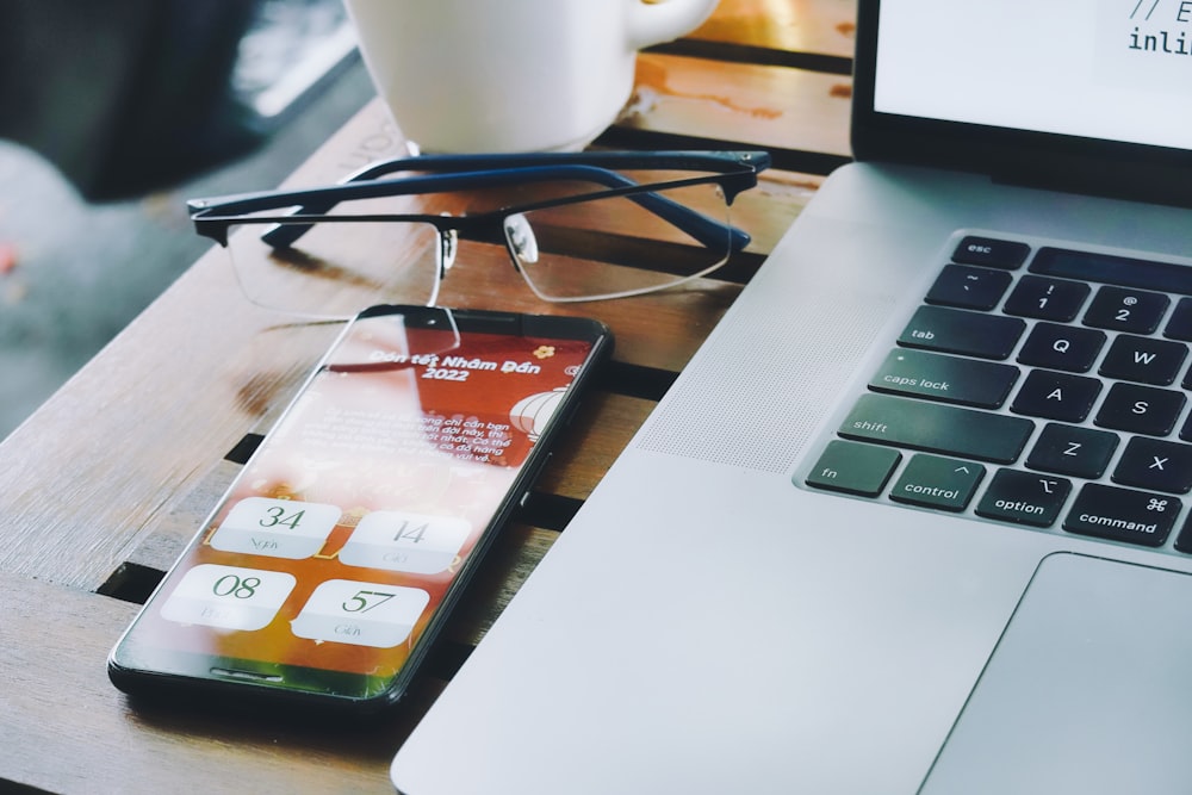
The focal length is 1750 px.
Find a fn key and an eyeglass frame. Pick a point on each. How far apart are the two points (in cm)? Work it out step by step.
Fn key: pixel (854, 469), depth ≈ 34.1 cm
Eyeglass frame: pixel (496, 175), depth ≈ 42.5 cm
Offset in the image plane ≈ 10.0 cm
Depth offset = 42.5 − 34.1 = 8.4 cm
Distance = √(offset in the image plane² + depth offset²) = √(10.0² + 8.4²) = 13.1 cm
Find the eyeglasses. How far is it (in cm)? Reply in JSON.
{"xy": [488, 213], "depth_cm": 41.8}
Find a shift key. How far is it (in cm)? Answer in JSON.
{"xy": [936, 428], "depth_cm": 34.4}
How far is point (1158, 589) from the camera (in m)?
0.32
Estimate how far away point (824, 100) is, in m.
0.48
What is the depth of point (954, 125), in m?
0.40
